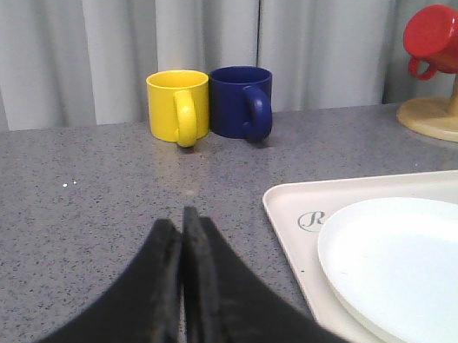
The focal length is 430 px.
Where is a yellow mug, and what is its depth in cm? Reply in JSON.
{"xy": [178, 92], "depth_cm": 56.9}
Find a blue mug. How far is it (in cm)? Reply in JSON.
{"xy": [238, 88], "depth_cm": 56.9}
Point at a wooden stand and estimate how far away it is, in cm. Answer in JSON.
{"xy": [429, 115], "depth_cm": 61.5}
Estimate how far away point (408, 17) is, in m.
0.647
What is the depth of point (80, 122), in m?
0.709
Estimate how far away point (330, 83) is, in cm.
67.7
